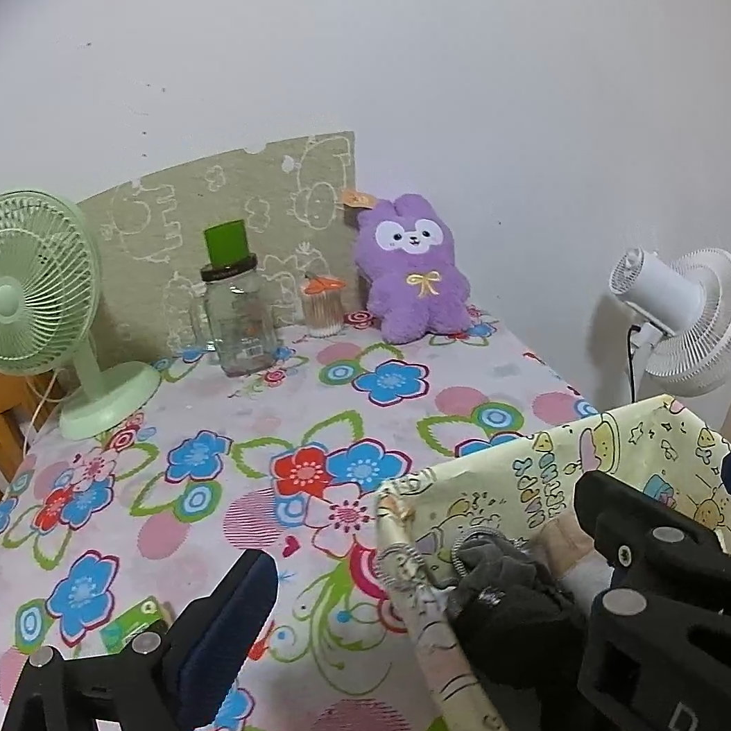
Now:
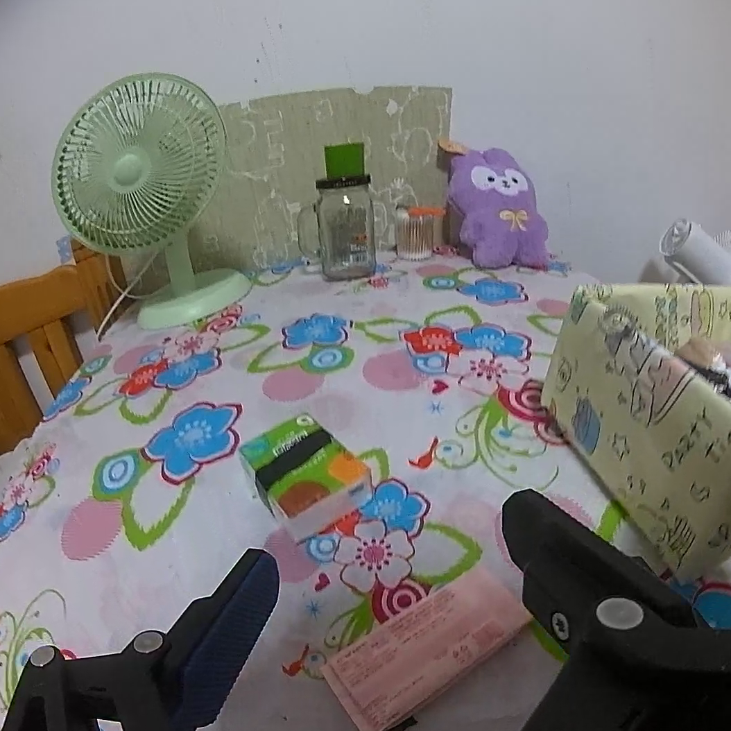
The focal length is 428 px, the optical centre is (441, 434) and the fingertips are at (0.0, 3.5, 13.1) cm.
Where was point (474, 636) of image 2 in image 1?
out of view
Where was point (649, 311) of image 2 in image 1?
[504, 481]
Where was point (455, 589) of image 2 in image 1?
out of view
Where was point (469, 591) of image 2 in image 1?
out of view
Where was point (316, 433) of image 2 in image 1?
[154, 625]
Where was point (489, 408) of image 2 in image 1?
[335, 579]
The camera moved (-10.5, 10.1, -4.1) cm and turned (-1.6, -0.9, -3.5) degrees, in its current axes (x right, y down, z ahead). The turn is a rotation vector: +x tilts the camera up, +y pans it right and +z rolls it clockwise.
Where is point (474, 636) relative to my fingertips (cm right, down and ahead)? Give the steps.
In image 1: out of view, so can't triangulate
Depth ~ 16.5 cm
Right of the camera ~ 1.4 cm
Down from the camera ~ 8.4 cm
Offset = (right, down, depth) - fingertips = (1.4, 8.4, 16.5) - (0.0, 3.5, 13.1) = (1.4, 4.9, 3.4) cm
Between the fingers? no
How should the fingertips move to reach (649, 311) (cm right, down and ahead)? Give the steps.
In image 1: (504, 481)
Lens distortion: too large to triangulate
Depth ~ 25.2 cm
Right of the camera ~ 13.8 cm
Down from the camera ~ -8.2 cm
Offset = (right, down, depth) - fingertips = (13.8, -8.2, 25.2) - (0.0, 3.5, 13.1) = (13.8, -11.7, 12.1) cm
Between the fingers? no
